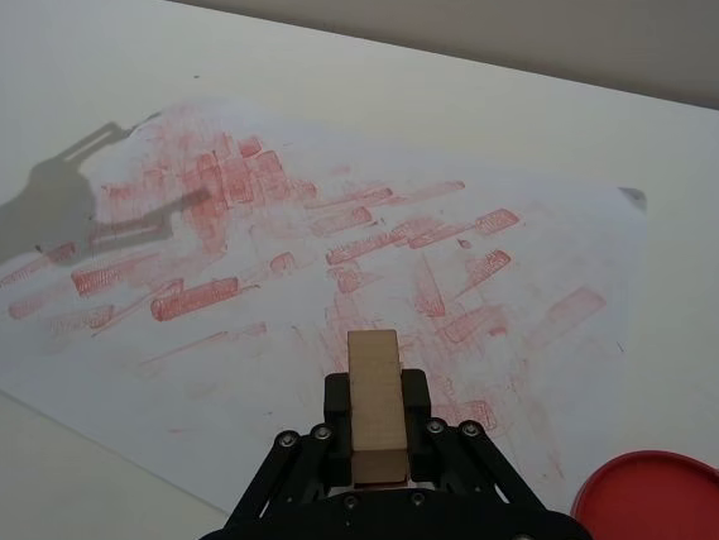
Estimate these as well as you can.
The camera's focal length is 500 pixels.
**Question:** How far back from the spot at (x=354, y=434) is the spot at (x=600, y=354) along the optical axis?
**Answer:** About 49 mm further away.

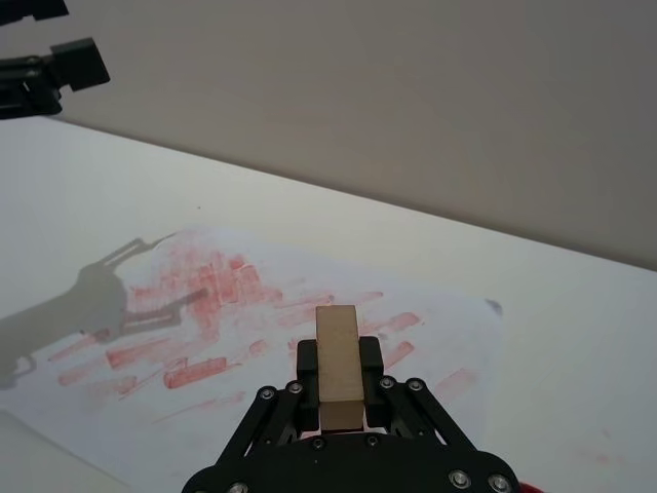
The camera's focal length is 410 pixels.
**Question:** How far back from the spot at (x=513, y=306) is the spot at (x=293, y=197) along the optical axis?
**Answer:** About 115 mm further away.

